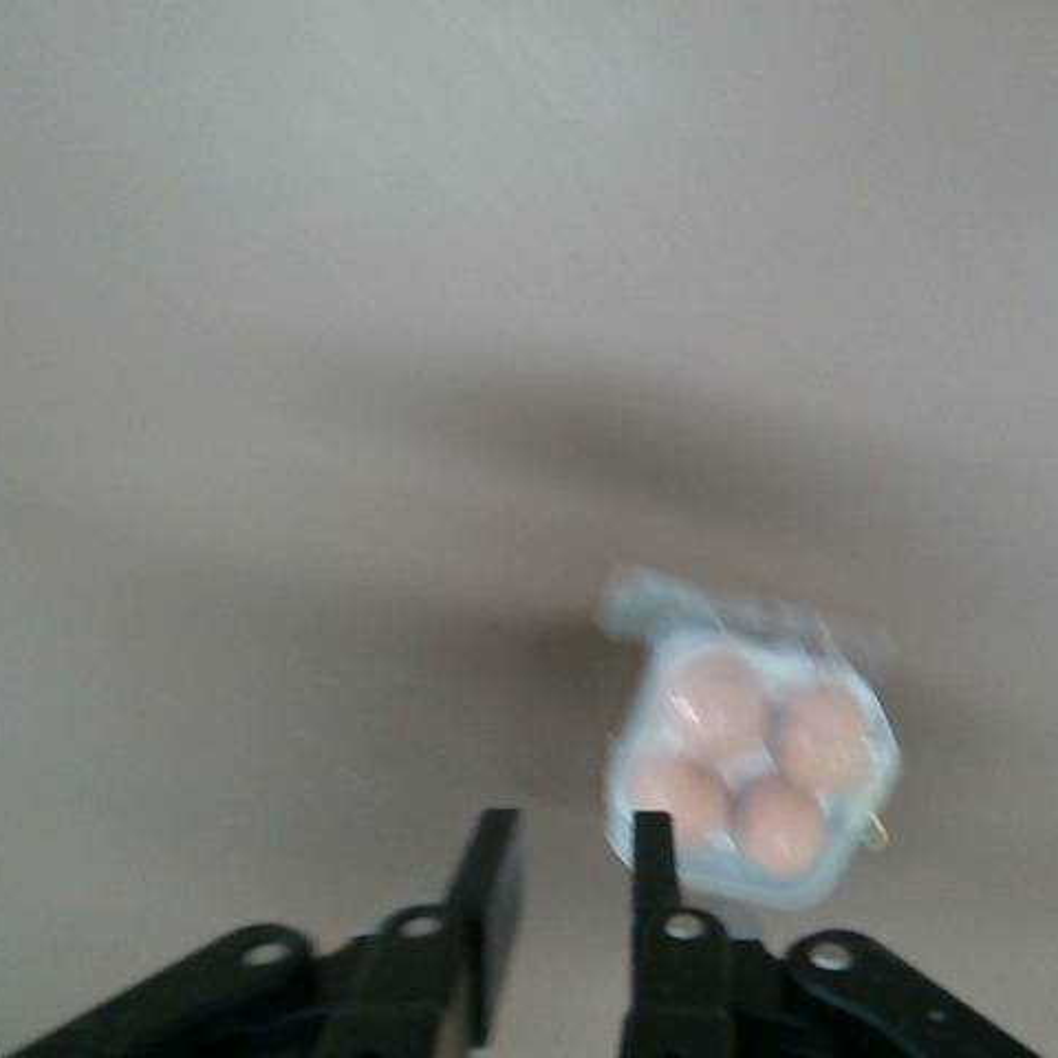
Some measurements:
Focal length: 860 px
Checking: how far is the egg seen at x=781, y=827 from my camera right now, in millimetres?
355 mm.
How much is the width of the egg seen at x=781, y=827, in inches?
1.6 in.
